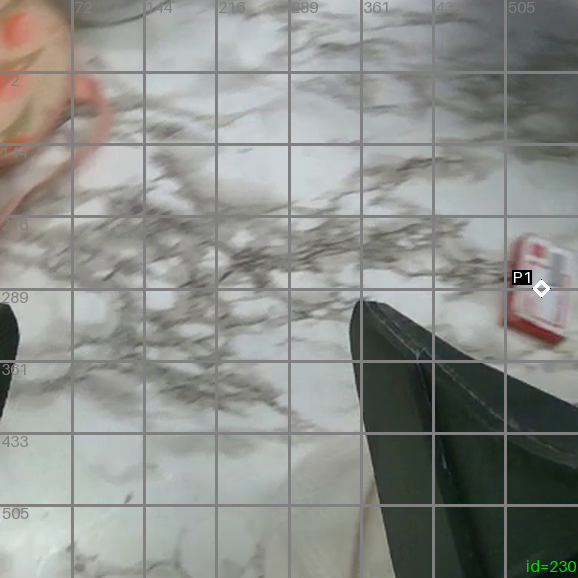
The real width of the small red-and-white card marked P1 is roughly 44 millimeters.
